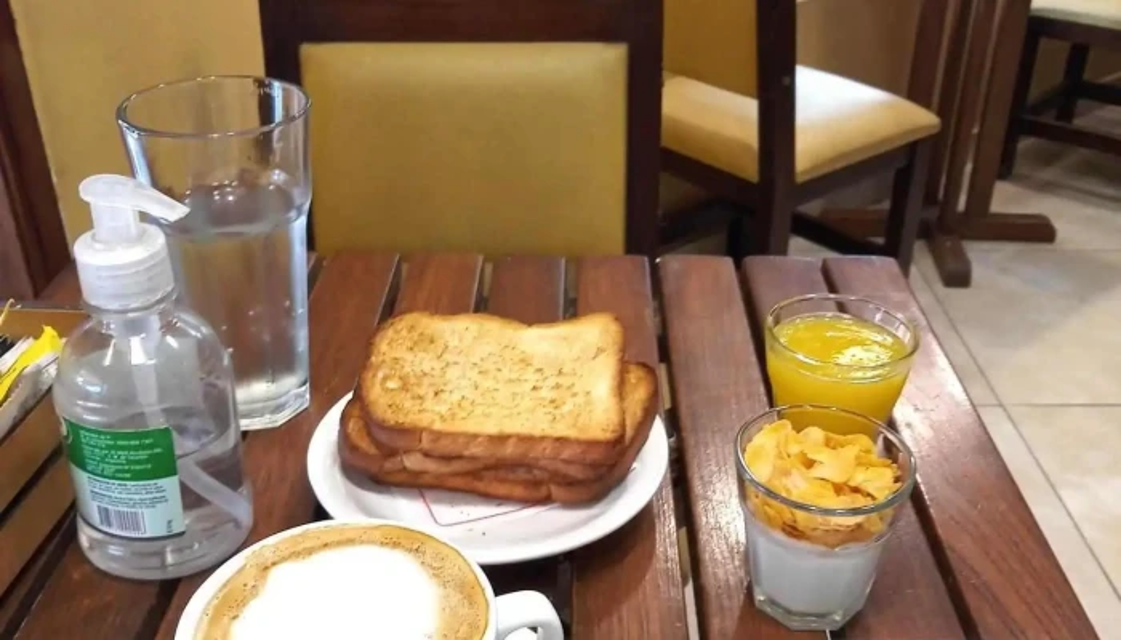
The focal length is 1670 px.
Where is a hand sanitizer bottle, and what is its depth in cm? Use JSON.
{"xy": [148, 404], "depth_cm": 73.8}
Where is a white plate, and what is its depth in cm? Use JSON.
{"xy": [484, 516], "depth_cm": 78.2}
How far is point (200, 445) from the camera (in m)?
0.752
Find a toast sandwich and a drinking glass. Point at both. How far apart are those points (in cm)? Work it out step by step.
Toast sandwich: pixel (508, 472), depth ≈ 79.1 cm
Drinking glass: pixel (236, 221), depth ≈ 85.9 cm
Gap in the image plane ≈ 18.9 cm
Depth gap = 85.9 − 79.1 = 6.8 cm
Total distance = √(gap in the image plane² + depth gap²) = √(18.9² + 6.8²) = 20.1 cm
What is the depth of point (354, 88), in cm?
120.0
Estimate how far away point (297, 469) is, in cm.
82.5
